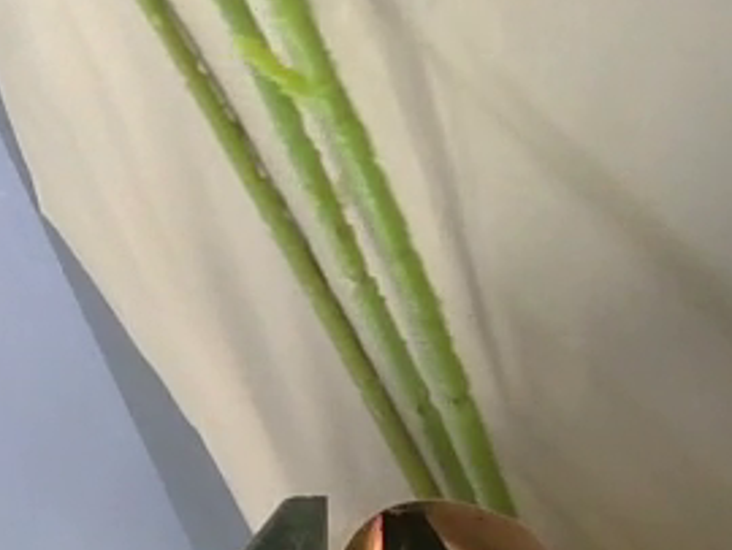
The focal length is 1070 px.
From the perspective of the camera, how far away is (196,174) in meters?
0.28

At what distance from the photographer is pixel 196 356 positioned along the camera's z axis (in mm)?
383

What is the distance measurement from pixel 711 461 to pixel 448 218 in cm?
5.8

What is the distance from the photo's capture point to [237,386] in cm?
34.7

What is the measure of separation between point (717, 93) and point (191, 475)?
0.44 meters

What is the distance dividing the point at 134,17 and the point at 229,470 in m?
0.21

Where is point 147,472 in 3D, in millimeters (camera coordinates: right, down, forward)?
(-139, 126, 669)

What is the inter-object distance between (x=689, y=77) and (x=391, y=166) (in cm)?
7.4

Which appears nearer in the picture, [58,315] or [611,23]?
[611,23]

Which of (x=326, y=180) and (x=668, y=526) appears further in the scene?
(x=326, y=180)

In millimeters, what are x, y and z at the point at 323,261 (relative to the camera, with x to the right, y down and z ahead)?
(-9, -3, 226)

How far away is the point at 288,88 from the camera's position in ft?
0.64

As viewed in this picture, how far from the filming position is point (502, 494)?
0.20m

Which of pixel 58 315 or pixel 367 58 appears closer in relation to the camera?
pixel 367 58

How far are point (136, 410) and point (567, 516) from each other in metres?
0.45

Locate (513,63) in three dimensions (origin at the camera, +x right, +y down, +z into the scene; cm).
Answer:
(1.9, -2.6, 13.7)

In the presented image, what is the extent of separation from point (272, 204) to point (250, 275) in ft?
0.16

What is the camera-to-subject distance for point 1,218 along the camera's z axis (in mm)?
604

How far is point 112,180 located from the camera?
1.233 ft

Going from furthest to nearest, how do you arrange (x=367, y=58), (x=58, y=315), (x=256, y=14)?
(x=58, y=315)
(x=256, y=14)
(x=367, y=58)

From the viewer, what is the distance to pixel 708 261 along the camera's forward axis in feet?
0.39

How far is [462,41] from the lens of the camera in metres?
0.14

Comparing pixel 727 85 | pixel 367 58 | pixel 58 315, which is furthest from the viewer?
pixel 58 315
